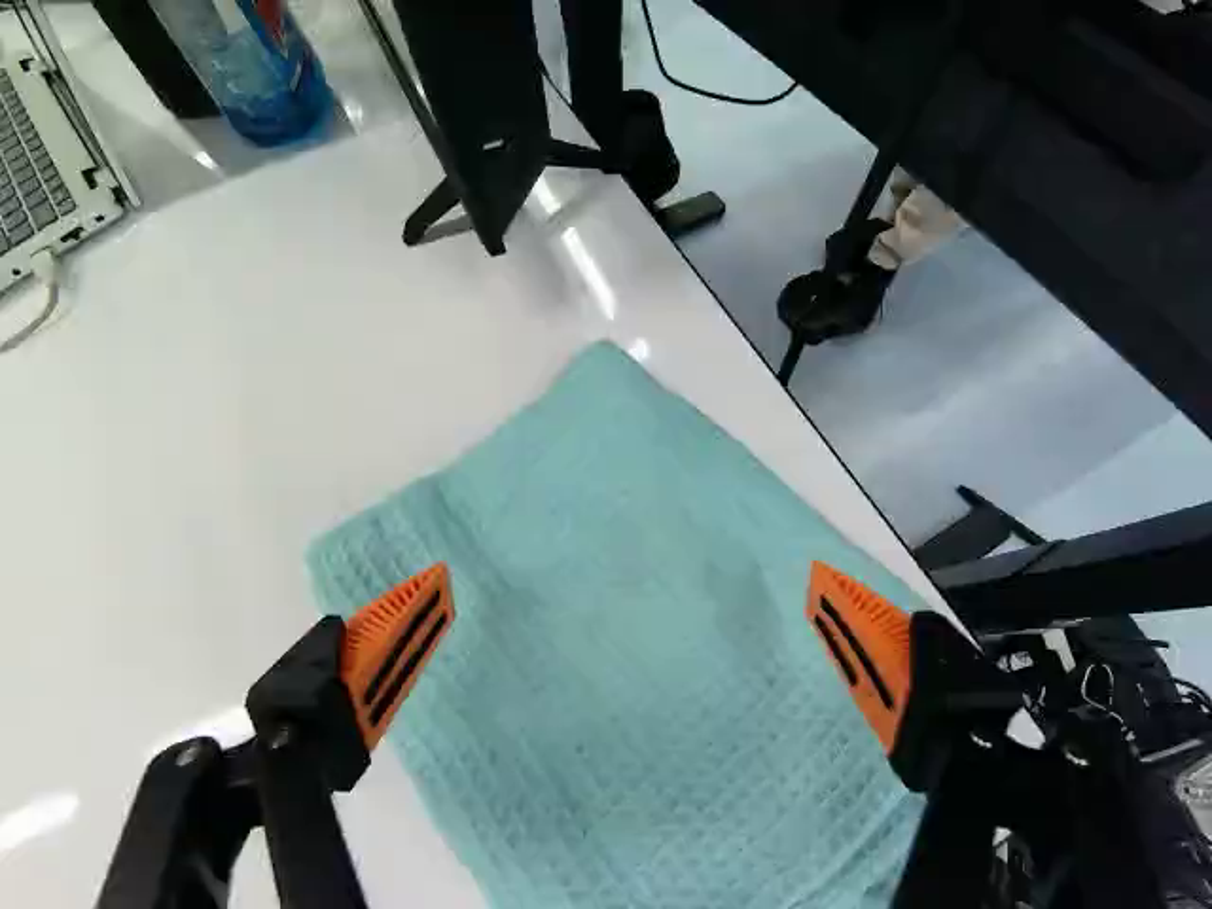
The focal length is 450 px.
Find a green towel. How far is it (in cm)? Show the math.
Pixel: (627, 627)
Edges: (444, 834), (853, 544)
Span in the image = √((853 - 444)² + (834 - 544)²) = 501 px
Actual span ≈ 21.3 cm
Depth = focal length · actual span / span in the image = 450 · 21.3 / 501 = 19.1 cm
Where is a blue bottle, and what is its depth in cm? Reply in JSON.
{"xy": [273, 86], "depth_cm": 30.6}
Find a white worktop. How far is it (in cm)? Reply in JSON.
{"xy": [190, 434], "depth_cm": 24.7}
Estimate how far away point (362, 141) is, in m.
0.33
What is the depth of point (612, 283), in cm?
28.1
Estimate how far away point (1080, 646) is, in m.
0.73
